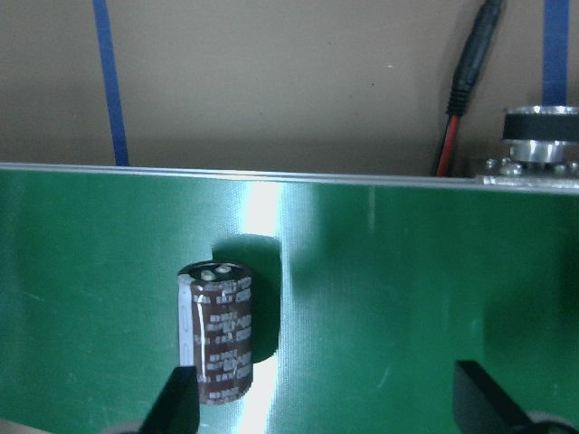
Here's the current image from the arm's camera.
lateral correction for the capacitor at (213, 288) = Left
